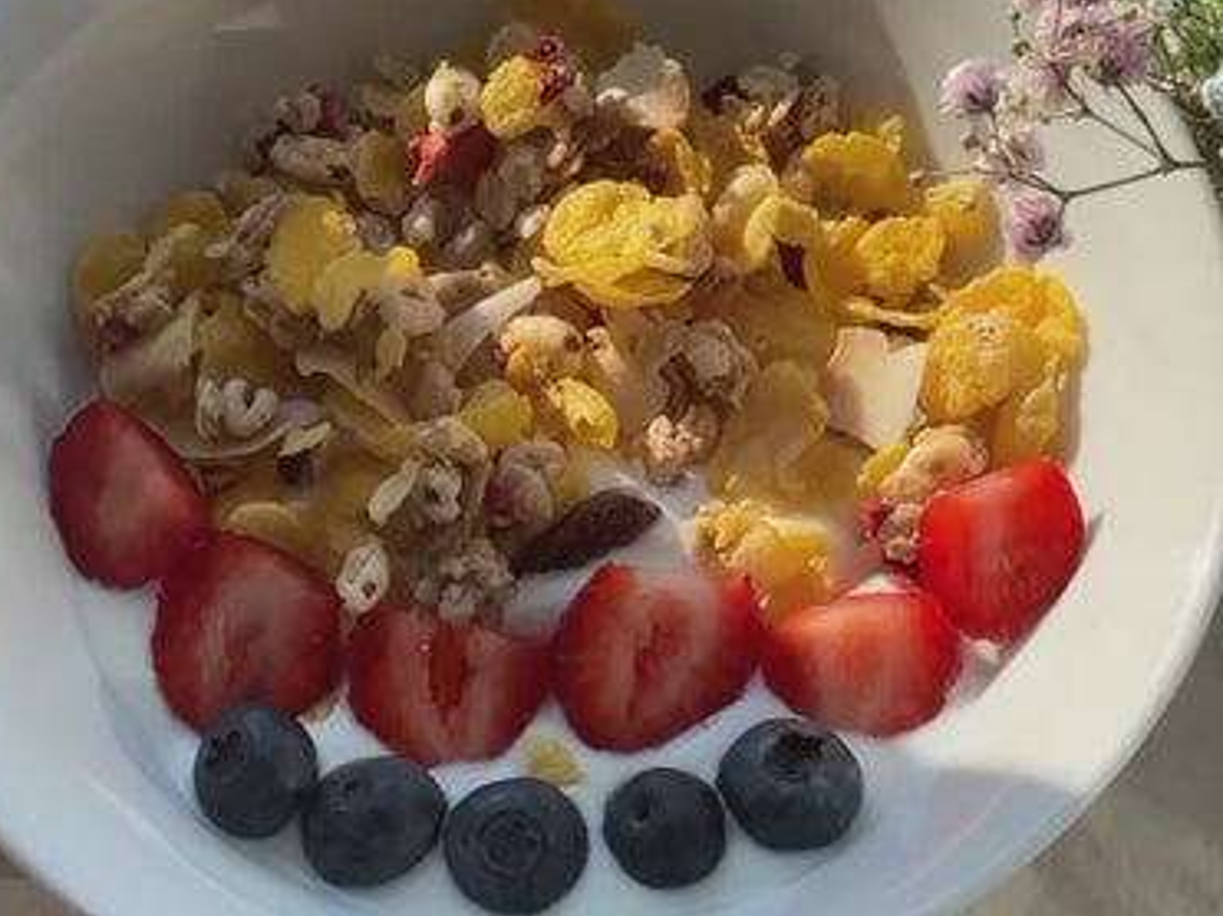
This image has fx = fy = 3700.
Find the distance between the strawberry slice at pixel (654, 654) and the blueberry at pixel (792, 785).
0.026 m
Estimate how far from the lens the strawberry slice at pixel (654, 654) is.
0.423 m
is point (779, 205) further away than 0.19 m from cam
yes
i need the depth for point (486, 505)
0.431 m
